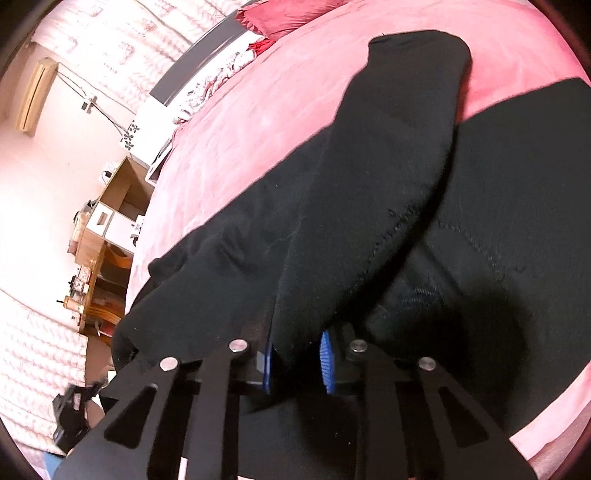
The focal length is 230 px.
Q: Find the distance between the surface at (112, 194) and the camera. Give it in m. Answer in a sentence.
A: The depth is 1.41 m.
Q: From the camera, how far is the surface at (260, 58)? Give it in m. Tell me briefly.
A: Looks like 0.81 m.
Q: What depth does the camera see the surface at (164, 107) at? Give it in m. Answer in a sentence.
A: The depth is 1.27 m.
Q: Which has more distance from the camera: the surface at (164, 140) or the surface at (176, 184)? Answer in a sentence.
A: The surface at (164, 140) lies farther out.
Q: camera to the surface at (224, 160) distance pls
Give it in m. Tell me briefly.
A: Roughly 0.36 m from the viewpoint.
